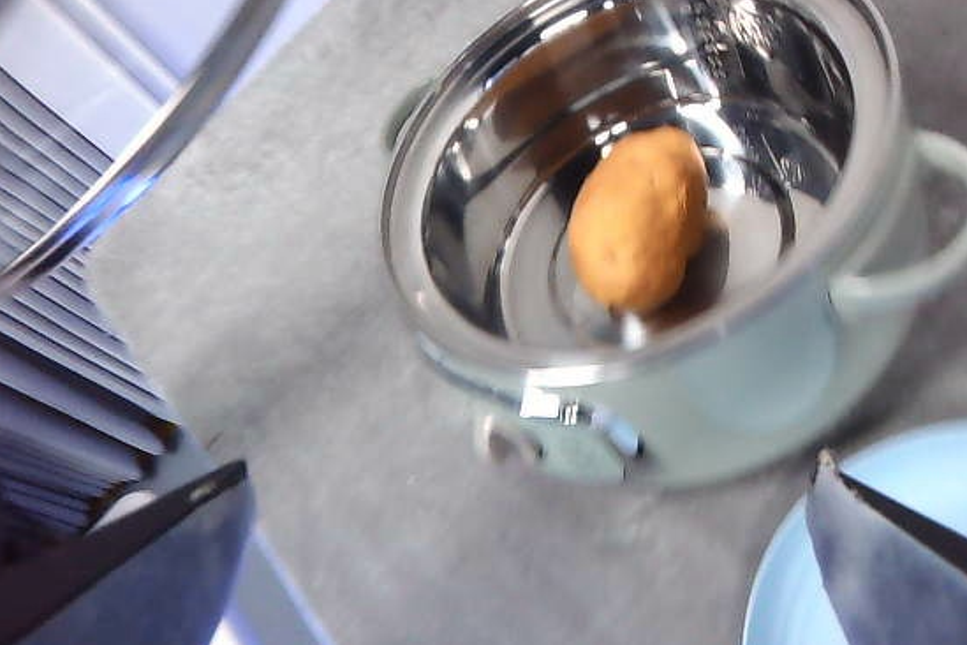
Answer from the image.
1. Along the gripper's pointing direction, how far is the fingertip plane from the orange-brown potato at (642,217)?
That'd be 24.4 cm.
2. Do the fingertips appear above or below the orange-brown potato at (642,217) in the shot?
The fingertips appear below the orange-brown potato at (642,217) in the shot.
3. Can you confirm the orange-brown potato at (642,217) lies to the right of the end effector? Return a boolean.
true
